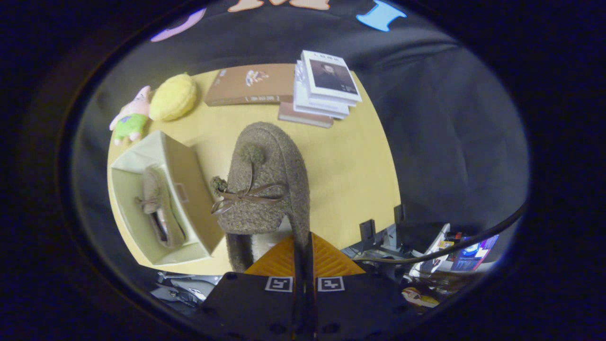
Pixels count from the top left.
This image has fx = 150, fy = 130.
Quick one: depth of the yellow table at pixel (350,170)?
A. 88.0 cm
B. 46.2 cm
B
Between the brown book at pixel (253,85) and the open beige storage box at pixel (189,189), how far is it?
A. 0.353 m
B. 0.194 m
A
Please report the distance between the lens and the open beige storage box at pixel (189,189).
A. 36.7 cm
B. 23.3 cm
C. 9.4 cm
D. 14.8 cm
B
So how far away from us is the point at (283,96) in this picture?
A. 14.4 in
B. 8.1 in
A
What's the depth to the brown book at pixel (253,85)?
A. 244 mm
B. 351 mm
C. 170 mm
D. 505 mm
B
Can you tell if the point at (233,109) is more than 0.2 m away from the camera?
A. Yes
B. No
A
